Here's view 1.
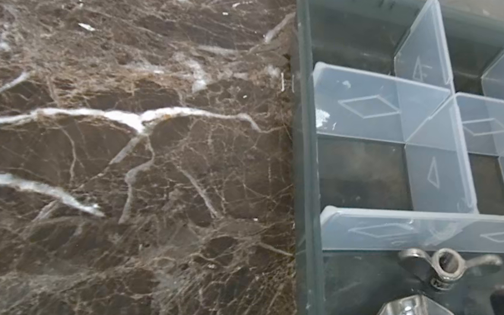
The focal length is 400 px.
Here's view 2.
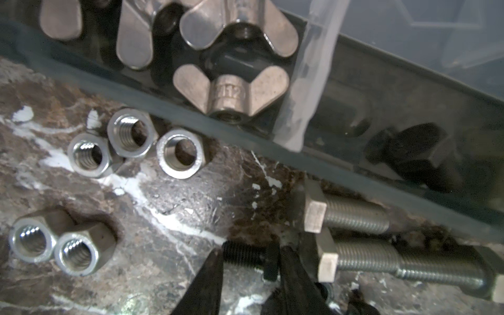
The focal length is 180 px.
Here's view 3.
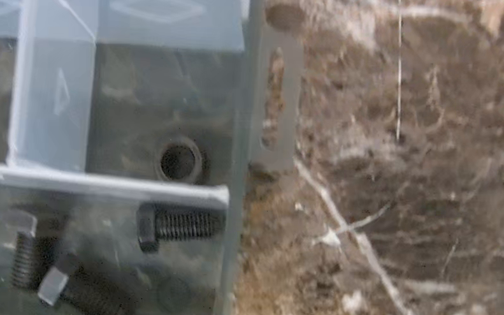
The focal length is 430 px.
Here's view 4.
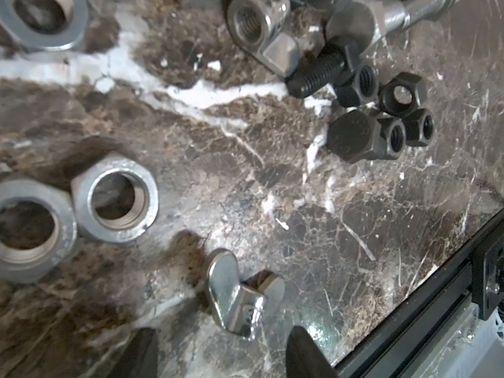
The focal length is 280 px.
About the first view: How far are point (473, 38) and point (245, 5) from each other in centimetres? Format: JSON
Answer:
{"answer_cm": 15.1}
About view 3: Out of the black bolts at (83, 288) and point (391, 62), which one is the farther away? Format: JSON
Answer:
{"answer": "point (391, 62)"}
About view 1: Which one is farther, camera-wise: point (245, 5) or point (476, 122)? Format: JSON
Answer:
{"answer": "point (245, 5)"}
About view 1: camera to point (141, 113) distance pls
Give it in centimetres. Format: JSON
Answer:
{"answer_cm": 22.9}
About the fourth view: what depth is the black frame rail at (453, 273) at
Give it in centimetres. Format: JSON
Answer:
{"answer_cm": 27.7}
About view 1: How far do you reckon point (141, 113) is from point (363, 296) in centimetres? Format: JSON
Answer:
{"answer_cm": 14.4}
